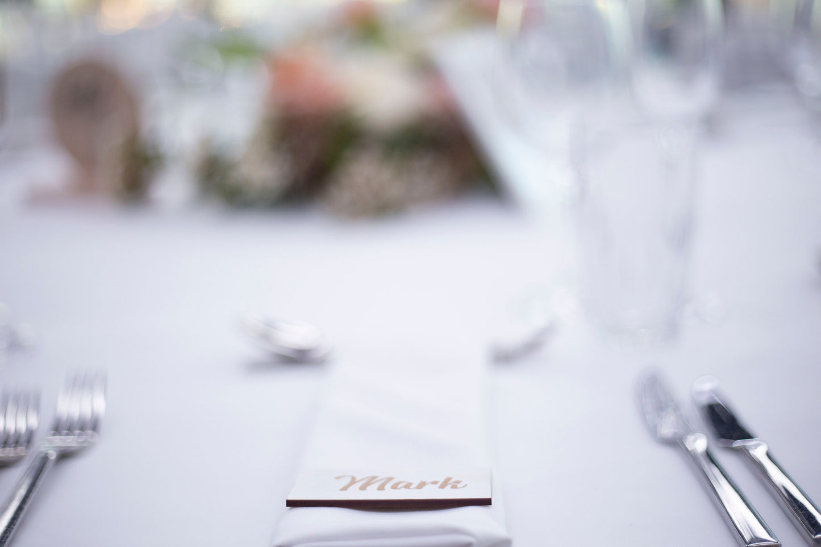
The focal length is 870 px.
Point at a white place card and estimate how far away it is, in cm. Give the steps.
Pixel: (391, 489)
Endpoints: (291, 490), (490, 489)
Apparent span = √((490 - 291)² + (490 - 489)²) = 199 px
True span ≈ 8.5 cm
Distance = focal length × true span / apparent span = 870 × 8.5 / 199 = 37.2 cm
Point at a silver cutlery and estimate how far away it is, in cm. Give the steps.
Pixel: (703, 462)
Endpoints: (642, 378), (765, 545)
Apparent span = √((765 - 642)² + (545 - 378)²) = 207 px
True span ≈ 9.7 cm
Distance = focal length × true span / apparent span = 870 × 9.7 / 207 = 40.8 cm
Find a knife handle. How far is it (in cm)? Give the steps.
Pixel: (728, 495)
Endpoints: (686, 434), (767, 546)
Apparent span = √((767 - 686)² + (546 - 434)²) = 138 px
True span ≈ 6.0 cm
Distance = focal length × true span / apparent span = 870 × 6.0 / 138 = 37.8 cm
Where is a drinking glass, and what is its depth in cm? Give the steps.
Pixel: (634, 224)
Endpoints: (634, 121), (634, 341)
Apparent span = 341 - 121 = 220 px
True span ≈ 13.3 cm
Distance = focal length × true span / apparent span = 870 × 13.3 / 220 = 52.6 cm
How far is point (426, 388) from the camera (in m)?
0.462
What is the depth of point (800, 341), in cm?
52.5
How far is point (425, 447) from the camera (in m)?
0.408
